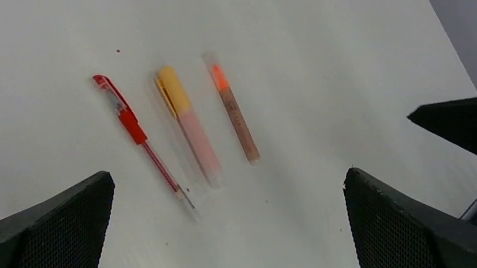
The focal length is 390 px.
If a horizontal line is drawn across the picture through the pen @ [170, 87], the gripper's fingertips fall below it.
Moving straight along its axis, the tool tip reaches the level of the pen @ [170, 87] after 16.7 centimeters.
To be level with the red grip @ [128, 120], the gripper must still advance 13.4 centimeters.
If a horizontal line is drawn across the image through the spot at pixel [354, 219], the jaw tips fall above it.
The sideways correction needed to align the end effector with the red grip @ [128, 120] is 8.3 centimeters left.
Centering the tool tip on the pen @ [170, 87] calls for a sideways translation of 5.1 centimeters left.
